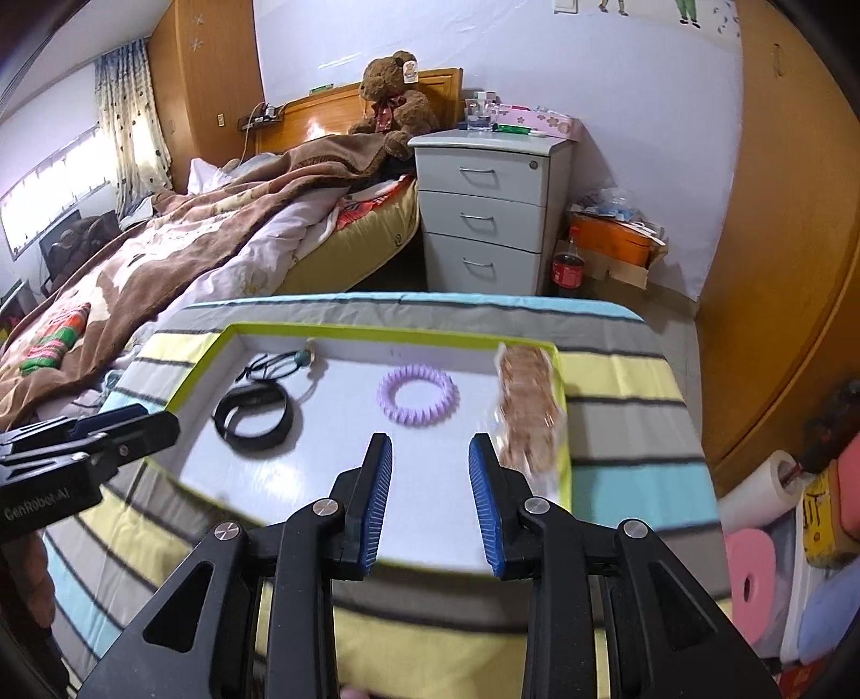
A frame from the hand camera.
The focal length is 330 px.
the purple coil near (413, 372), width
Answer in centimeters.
5.4 centimeters

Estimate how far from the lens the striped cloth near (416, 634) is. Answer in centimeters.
12.3 centimeters

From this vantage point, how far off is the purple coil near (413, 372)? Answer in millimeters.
241 millimeters

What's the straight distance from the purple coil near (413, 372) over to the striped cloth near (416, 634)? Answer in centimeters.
17.4 centimeters

